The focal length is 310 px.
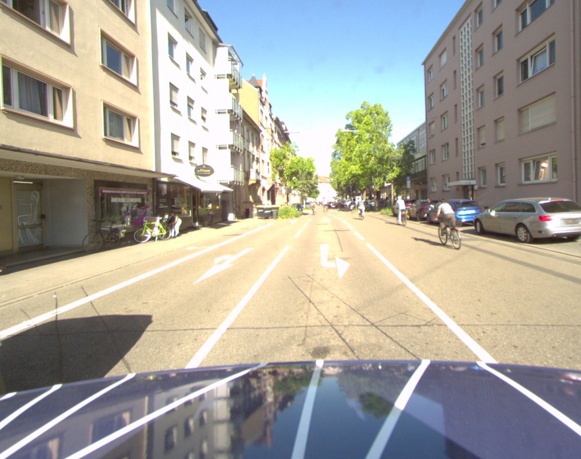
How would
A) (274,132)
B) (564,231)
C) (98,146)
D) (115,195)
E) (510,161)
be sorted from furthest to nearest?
(274,132) > (510,161) > (115,195) > (98,146) > (564,231)

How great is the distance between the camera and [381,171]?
126ft

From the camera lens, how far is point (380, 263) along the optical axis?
26.7ft

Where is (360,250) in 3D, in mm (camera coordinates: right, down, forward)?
(2388, 679, 10344)

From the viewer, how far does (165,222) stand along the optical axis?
14955mm

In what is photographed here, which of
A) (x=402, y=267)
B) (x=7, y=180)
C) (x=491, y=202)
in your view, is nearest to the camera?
(x=402, y=267)

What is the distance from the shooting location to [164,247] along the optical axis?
13.5m

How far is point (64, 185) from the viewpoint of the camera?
11.5 m

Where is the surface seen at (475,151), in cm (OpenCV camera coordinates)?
(1322, -552, 2072)

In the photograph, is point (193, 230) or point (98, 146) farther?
point (193, 230)

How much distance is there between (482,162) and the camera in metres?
19.9

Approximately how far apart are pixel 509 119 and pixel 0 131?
21.9 m

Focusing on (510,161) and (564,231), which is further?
(510,161)

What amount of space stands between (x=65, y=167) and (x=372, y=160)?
2958 cm

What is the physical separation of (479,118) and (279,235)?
16.1 meters

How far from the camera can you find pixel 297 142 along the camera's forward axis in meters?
35.1

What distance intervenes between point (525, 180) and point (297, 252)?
14199 millimetres

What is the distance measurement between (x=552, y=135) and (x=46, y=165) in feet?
64.3

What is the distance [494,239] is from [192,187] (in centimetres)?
1653

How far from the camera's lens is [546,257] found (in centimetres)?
812

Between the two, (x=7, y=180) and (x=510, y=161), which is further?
(x=510, y=161)

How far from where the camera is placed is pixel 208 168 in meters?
20.3

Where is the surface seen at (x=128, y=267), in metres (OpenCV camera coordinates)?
(-4.61, 1.06, 9.70)
